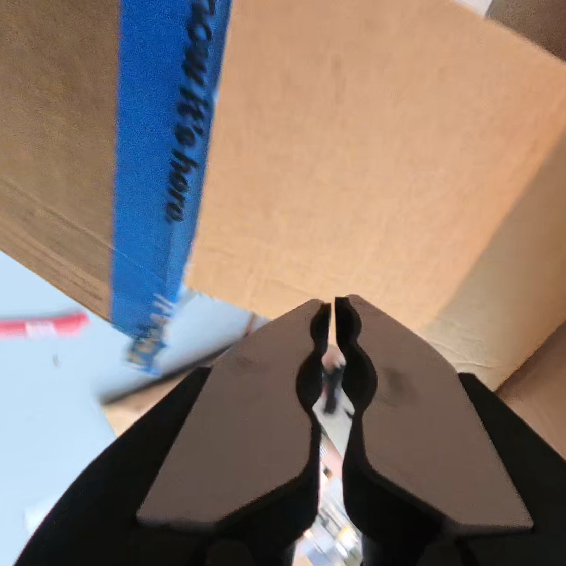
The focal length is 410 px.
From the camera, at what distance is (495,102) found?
5.81 inches

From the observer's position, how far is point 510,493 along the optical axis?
60 millimetres

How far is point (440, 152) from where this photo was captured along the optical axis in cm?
15.9

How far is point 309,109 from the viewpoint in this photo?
0.503ft

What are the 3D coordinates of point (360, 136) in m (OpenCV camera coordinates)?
(0.031, -0.053, 0.158)

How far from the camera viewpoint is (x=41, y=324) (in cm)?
67.4

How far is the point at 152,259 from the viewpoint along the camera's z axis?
0.18 m

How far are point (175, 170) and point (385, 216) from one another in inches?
3.31

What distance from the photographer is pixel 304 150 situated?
0.530ft

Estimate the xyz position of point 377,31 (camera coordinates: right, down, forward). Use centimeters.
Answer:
(3.2, -8.0, 13.9)

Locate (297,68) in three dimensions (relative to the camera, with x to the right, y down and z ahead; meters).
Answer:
(0.007, -0.070, 0.145)

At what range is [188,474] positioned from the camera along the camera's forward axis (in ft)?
0.23

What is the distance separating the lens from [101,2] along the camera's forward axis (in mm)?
127
